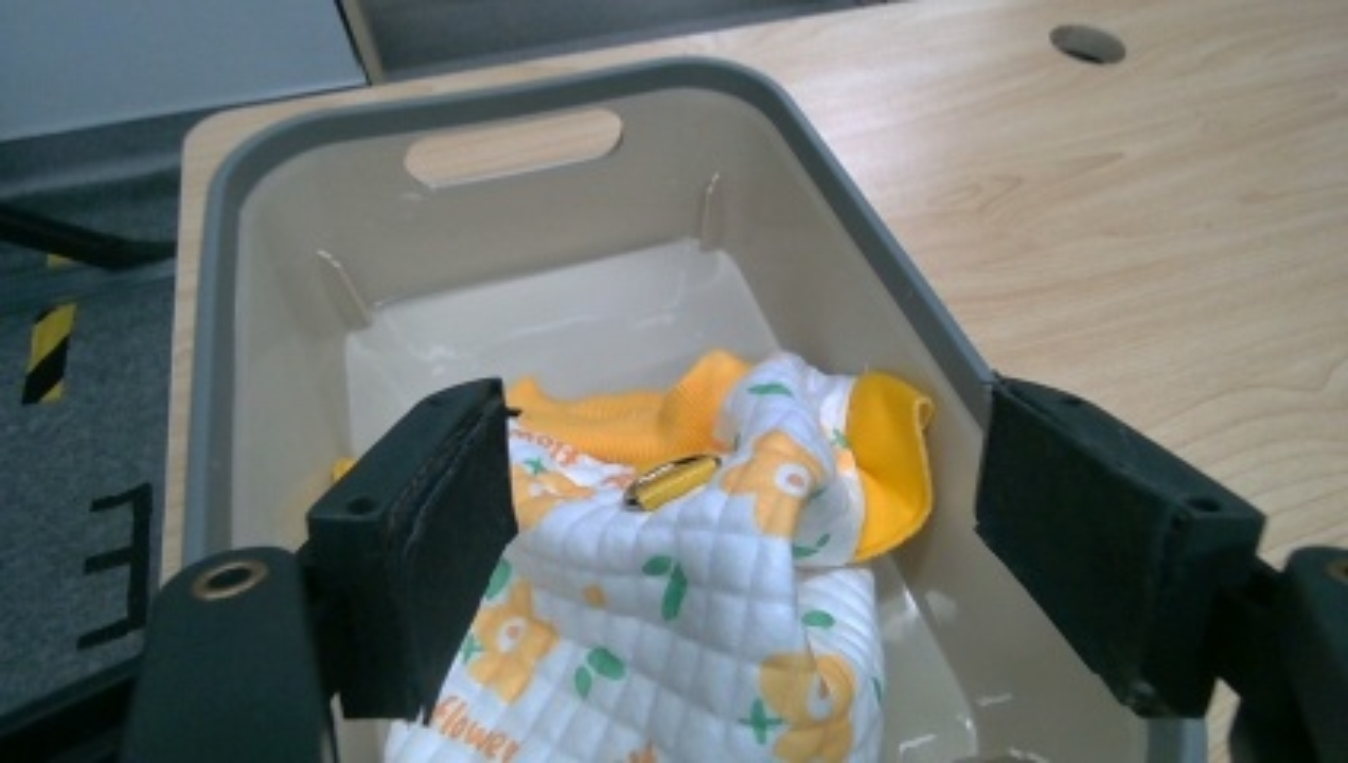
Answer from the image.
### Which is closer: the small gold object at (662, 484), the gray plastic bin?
small gold object

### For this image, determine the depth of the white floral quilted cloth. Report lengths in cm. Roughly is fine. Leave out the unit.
14

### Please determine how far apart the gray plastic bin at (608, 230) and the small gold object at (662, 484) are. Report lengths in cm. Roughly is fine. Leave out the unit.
17

